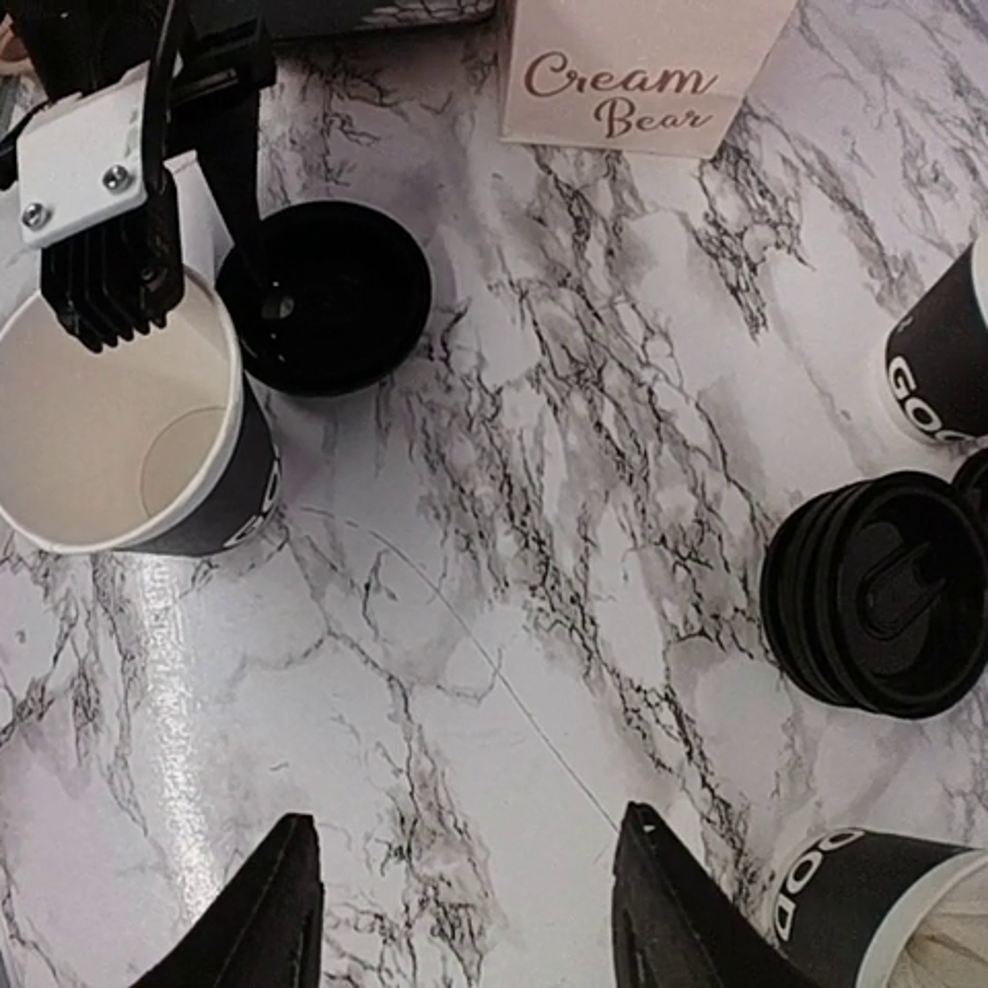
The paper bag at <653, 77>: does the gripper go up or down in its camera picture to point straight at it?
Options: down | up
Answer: up
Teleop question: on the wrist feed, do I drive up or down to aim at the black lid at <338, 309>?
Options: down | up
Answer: up
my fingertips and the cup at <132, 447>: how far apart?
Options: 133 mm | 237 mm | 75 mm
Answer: 237 mm
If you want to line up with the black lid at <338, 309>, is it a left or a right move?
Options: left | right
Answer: left
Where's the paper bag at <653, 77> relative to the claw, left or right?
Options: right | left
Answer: right
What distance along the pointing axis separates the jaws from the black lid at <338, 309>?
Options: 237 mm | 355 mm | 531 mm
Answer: 237 mm
